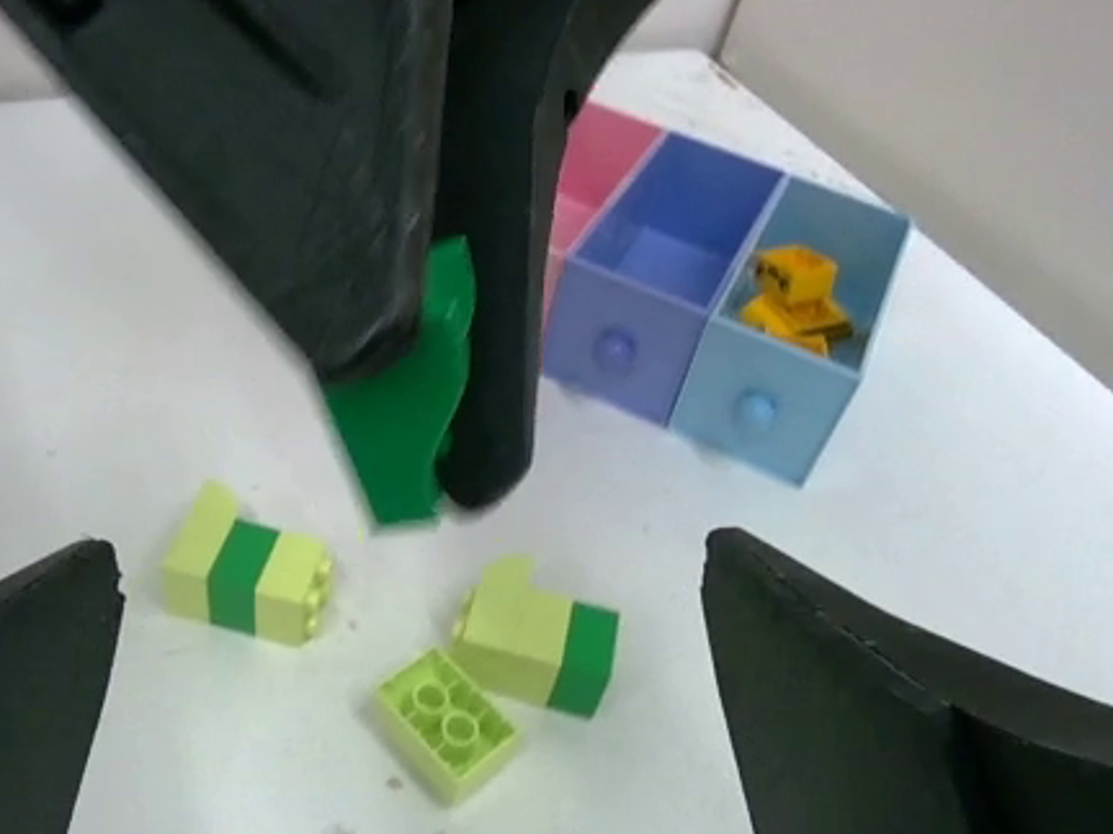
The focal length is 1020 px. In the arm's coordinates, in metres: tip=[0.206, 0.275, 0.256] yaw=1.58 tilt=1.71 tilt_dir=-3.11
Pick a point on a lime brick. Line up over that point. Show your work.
Lime brick: pixel (444, 727)
Where the gripper would land: (410, 557)
Error right in the picture ≈ 0.033 m
Error up in the picture ≈ 0.104 m, after correcting for the viewing angle (in raw pixels, the point is below the landing spot)
Picture right, in the arm's axes = (cos(yaw), sin(yaw)) = (cos(1.58), sin(1.58)) = (-0.009, 1.000)
Picture up, in the arm's axes = (-sin(yaw), cos(yaw)) = (-1.000, -0.009)
Move = error right × picture right + error up × picture up = 0.033 × (-0.009, 1.000) + 0.104 × (-1.000, -0.009) = (-0.104, 0.032) m
Goal = tip + move = (0.206, 0.275) + (-0.104, 0.032) = (0.102, 0.307) m
Length of the move = √((-0.104)² + 0.032²) = 0.109 m
Lined up already (within 0.02 m)? 0.109 ≥ 0.02, so no
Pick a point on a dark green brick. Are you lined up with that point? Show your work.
Dark green brick: pixel (230, 588)
Where the gripper would land: (410, 557)
Error right in the picture ≈ -0.051 m
Error up in the picture ≈ 0.151 m, after correcting for the viewing angle (in raw pixels, the point is below the landing spot)
Picture right, in the arm's axes = (cos(yaw), sin(yaw)) = (cos(1.58), sin(1.58)) = (-0.009, 1.000)
Picture up, in the arm's axes = (-sin(yaw), cos(yaw)) = (-1.000, -0.009)
Move = error right × picture right + error up × picture up = -0.051 × (-0.009, 1.000) + 0.151 × (-1.000, -0.009) = (-0.151, -0.052) m
Goal = tip + move = (0.206, 0.275) + (-0.151, -0.052) = (0.055, 0.223) m
Length of the move = √((-0.151)² + (-0.052)²) = 0.160 m
Lined up (within 0.02 m)? 0.160 ≥ 0.02, so no
